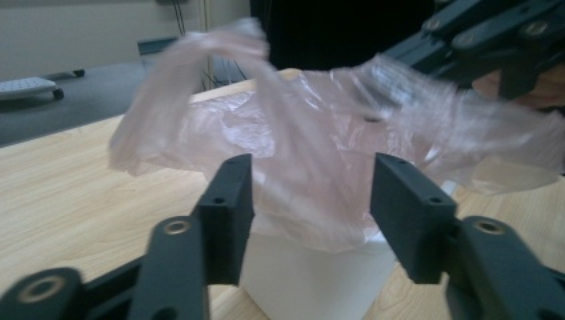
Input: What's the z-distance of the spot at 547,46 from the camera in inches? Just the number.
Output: 4.3
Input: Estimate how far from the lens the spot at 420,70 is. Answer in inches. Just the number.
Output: 5.0
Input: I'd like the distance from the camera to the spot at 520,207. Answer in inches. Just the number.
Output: 15.0
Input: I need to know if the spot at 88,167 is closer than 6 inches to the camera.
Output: no
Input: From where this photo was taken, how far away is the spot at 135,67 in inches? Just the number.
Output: 86.2
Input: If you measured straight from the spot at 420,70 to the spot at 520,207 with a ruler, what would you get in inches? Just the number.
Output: 14.8
